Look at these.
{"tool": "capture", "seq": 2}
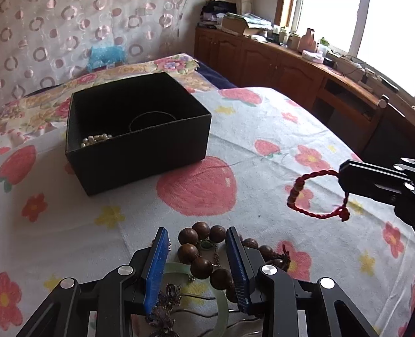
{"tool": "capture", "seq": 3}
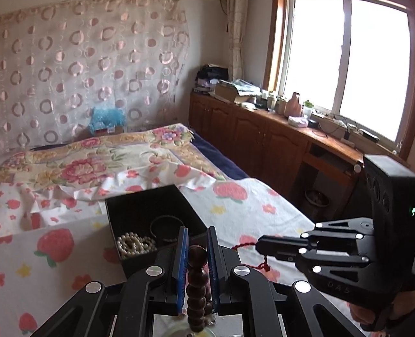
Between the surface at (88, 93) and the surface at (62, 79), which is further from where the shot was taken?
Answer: The surface at (88, 93).
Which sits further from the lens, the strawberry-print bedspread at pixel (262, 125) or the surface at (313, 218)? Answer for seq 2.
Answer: The strawberry-print bedspread at pixel (262, 125).
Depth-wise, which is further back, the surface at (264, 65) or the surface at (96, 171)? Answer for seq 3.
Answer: The surface at (264, 65).
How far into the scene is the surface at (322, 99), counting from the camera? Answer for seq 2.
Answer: ~1.054 meters.
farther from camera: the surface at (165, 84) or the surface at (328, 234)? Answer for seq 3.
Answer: The surface at (165, 84).
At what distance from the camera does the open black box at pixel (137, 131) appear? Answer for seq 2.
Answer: ~0.143 meters.
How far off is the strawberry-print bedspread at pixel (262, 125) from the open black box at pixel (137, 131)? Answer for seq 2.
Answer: ~0.193 meters.
